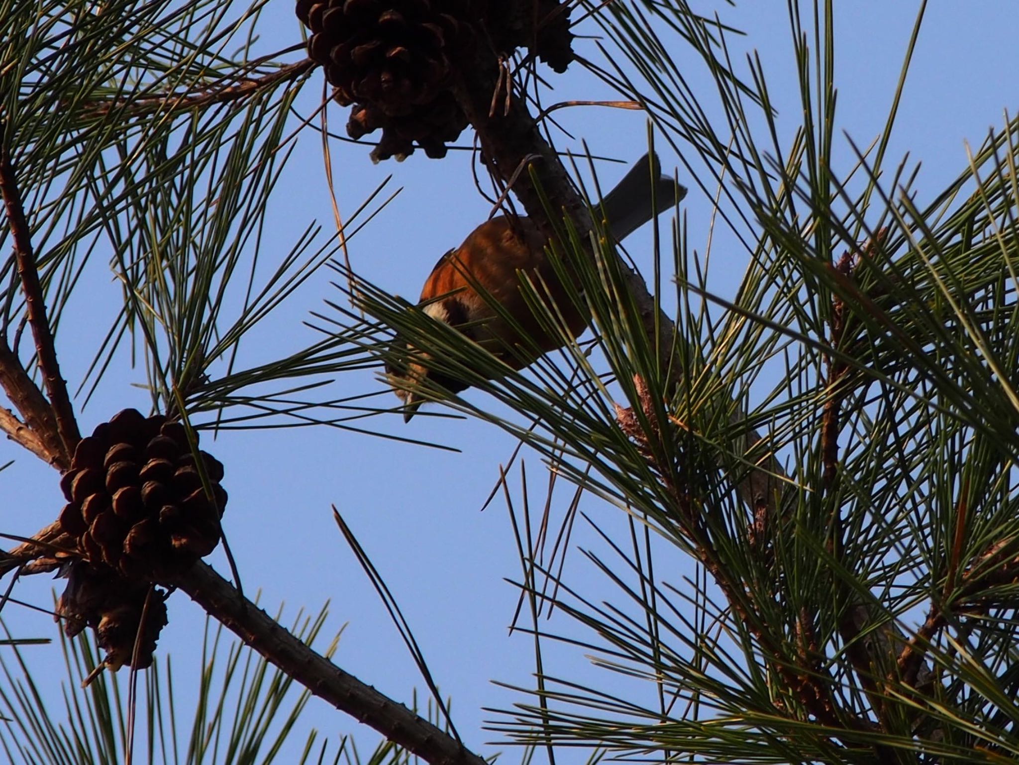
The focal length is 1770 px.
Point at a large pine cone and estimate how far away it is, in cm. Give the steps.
Position in the image: (141, 497)
Opposite edges: (96, 429), (187, 566)
Span in the image = √((187 − 96)² + (566 − 429)²) = 164 px
Real span ≈ 5.5 cm
Distance = focal length × real span ÷ span in the image = 1770 × 5.5 ÷ 164 = 59.4 cm
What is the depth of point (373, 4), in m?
0.619
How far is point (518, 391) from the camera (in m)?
0.550
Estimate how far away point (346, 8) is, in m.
0.617
